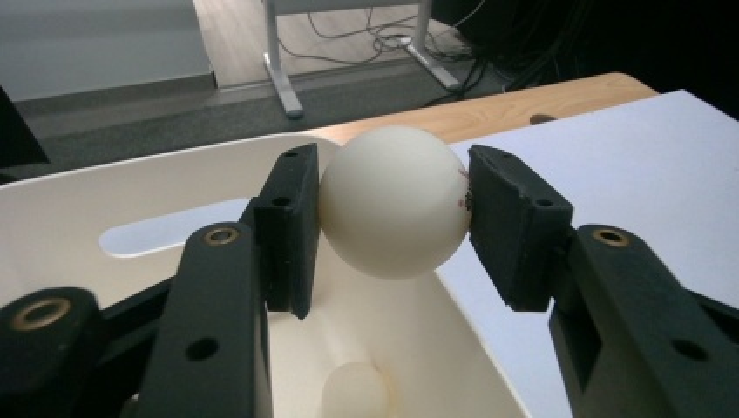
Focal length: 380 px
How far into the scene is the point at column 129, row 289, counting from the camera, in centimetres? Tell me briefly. Roughly 20.8 cm.
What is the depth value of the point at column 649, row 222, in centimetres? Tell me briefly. The camera is 38.4 cm from the point at column 649, row 222.
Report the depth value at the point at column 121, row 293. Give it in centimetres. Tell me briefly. Close to 20.7 cm.
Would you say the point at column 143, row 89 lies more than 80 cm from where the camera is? Yes
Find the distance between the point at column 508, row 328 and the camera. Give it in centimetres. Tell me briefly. 28.8 cm or so.
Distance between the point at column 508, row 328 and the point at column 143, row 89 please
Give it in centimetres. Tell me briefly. roughly 171.6 cm
